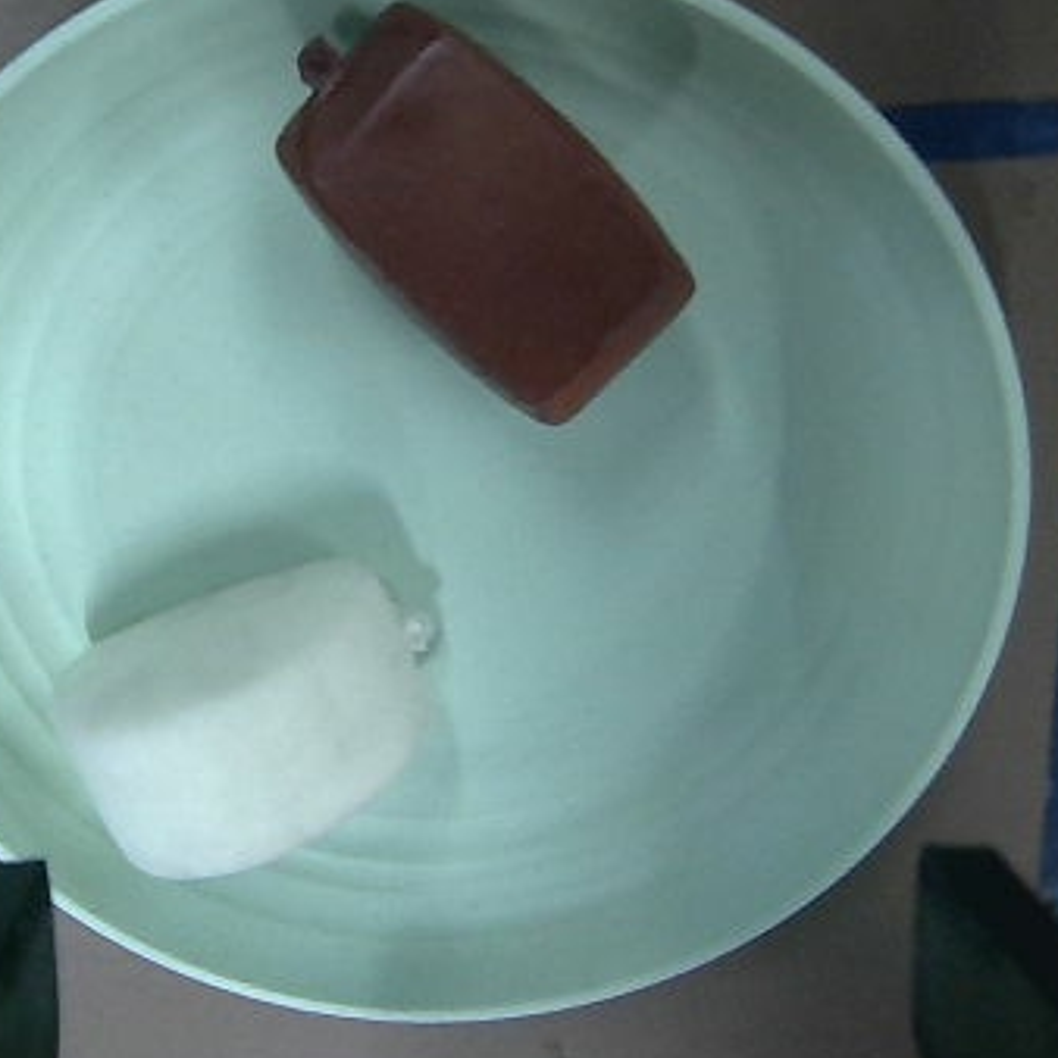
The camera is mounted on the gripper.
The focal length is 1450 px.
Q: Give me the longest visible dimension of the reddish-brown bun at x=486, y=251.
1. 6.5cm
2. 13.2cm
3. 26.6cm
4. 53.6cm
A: 1
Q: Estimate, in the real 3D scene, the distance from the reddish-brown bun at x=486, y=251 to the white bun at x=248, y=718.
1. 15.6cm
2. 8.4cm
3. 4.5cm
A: 2
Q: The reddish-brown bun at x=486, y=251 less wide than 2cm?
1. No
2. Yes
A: 1
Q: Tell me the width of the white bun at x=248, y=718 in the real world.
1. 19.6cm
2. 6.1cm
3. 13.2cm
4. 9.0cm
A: 2
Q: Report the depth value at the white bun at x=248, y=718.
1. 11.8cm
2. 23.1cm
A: 2
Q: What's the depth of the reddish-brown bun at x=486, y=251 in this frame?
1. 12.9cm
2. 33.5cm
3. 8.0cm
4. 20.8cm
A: 4
